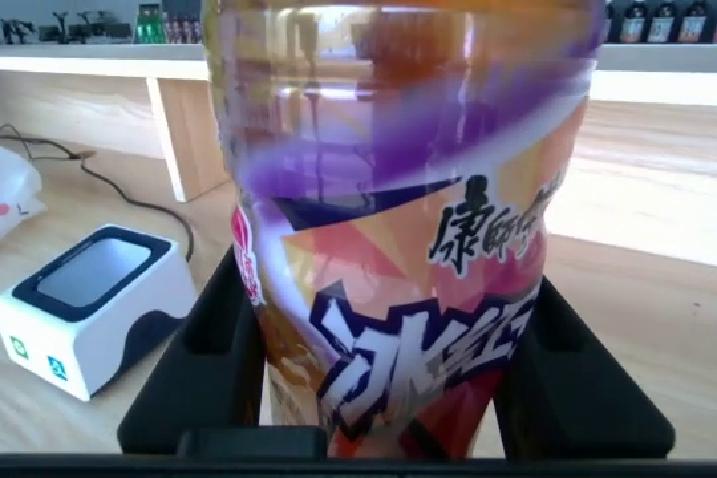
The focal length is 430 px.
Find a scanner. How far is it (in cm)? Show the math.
Position in the image: (94, 310)
Opposite edges: (17, 364), (181, 255)
Apparent size = sqrt((181 - 17)**2 + (364 - 255)**2) = 197 px
Physical size ~ 14.2 cm
Distance from the camera = focal length * physical size / apparent size = 430 * 14.2 / 197 = 31.0 cm
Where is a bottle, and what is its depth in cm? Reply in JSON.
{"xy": [406, 226], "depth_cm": 6.4}
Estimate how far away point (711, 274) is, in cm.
37.5
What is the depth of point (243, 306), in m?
0.093
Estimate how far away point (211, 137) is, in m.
0.581
